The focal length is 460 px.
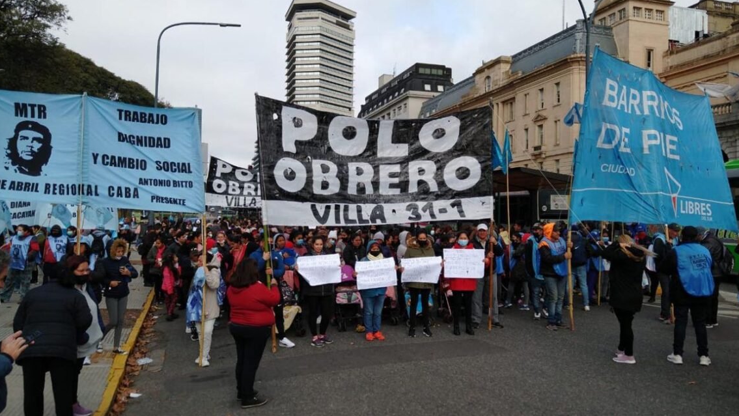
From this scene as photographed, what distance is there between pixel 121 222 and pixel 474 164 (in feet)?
74.9

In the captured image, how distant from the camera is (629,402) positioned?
494 centimetres

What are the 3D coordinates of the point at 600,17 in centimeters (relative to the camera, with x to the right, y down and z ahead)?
(2493, -2058, 4997)

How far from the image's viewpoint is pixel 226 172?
17.6m

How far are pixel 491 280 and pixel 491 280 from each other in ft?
0.08

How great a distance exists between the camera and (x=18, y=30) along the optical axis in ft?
84.2

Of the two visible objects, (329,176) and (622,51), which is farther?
(622,51)

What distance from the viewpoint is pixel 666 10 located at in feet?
151

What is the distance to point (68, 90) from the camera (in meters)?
31.0

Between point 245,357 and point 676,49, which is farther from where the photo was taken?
point 676,49

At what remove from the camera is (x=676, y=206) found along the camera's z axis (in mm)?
8152

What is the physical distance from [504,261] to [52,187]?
8.42 metres

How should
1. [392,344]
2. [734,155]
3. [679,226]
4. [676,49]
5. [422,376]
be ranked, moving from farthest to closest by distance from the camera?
[676,49] → [734,155] → [679,226] → [392,344] → [422,376]

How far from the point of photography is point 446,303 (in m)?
9.51

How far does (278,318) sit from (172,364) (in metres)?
1.67

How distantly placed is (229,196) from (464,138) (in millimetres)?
12187

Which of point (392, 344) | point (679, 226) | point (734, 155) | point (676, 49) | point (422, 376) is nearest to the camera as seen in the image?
point (422, 376)

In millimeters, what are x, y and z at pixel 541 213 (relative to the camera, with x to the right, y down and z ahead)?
(8757, 264, 23609)

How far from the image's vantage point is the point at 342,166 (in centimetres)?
755

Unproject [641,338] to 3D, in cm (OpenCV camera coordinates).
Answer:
(445, 214, 759)

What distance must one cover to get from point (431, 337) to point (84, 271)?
530 cm

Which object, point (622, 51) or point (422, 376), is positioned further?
point (622, 51)

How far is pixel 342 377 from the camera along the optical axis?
5787 mm
